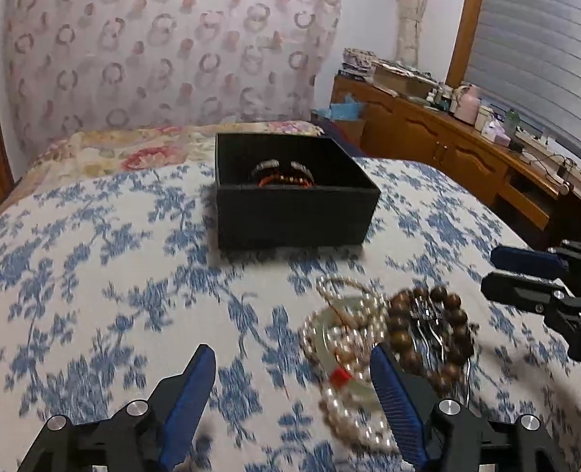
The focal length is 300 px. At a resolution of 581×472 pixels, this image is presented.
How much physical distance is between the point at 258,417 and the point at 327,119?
1957 millimetres

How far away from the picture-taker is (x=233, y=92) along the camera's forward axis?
6.282 feet

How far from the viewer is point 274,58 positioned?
1845 mm

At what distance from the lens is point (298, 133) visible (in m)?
1.357

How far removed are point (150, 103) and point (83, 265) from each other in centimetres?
194.2

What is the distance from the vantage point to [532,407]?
140 mm

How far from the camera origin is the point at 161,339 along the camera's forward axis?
0.531 feet

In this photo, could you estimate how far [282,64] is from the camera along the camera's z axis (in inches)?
74.50

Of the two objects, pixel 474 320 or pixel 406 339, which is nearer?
pixel 406 339

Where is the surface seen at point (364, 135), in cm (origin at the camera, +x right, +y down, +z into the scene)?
(50.5, -70.3, 194.1)

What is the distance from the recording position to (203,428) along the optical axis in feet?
0.404

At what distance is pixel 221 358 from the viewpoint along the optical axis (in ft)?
0.522

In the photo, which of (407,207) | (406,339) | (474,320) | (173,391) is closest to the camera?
(173,391)

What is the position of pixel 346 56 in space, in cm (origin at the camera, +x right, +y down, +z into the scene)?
(42.8, -144.2, 202.9)

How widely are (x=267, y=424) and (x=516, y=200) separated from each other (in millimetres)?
1390

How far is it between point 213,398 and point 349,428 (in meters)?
0.076

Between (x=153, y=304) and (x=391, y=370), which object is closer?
(x=391, y=370)

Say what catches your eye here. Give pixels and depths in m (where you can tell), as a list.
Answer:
- pale bangle (332,330)
- black box (293,216): 0.228 m
- brown wooden bead bracelet (434,327)
- red-and-dark bracelet (286,179)
- pearl necklace (342,408)
- bed (100,254): 0.213 m
